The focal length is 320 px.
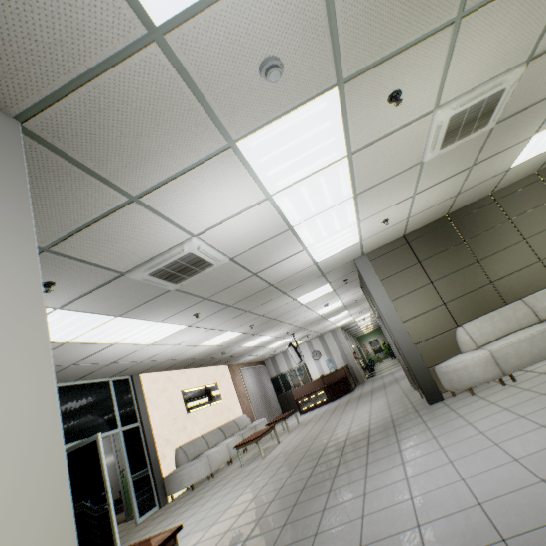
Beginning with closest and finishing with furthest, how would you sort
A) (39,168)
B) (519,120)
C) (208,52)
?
(208,52), (39,168), (519,120)

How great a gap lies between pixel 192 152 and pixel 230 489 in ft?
22.0

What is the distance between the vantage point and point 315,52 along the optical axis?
216cm

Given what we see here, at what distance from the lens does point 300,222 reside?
447 cm

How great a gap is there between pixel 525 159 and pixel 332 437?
6.87 metres

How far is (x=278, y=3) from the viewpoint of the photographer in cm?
181

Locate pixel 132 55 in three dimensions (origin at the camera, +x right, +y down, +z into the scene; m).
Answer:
(-0.79, -1.24, 1.81)

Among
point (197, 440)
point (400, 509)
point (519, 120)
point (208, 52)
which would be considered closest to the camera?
point (208, 52)

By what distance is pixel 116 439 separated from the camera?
8.85 meters

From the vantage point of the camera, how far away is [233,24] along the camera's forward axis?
72.1 inches

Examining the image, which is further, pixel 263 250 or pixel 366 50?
pixel 263 250

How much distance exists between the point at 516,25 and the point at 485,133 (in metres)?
1.73

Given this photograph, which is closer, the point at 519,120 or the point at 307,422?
the point at 519,120

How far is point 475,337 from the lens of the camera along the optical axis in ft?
19.3

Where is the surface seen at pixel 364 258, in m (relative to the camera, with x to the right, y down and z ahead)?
(2.09, -0.34, 7.06)

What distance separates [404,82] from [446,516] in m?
3.61

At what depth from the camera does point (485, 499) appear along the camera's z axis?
244 cm

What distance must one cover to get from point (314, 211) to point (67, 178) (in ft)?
9.31

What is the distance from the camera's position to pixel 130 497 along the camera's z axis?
7.56 metres

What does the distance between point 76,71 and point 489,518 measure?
389 centimetres

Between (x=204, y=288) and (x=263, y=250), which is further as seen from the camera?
(x=204, y=288)

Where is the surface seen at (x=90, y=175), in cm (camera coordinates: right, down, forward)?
(-137, -75, 247)

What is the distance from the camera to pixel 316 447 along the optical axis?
6.96 m
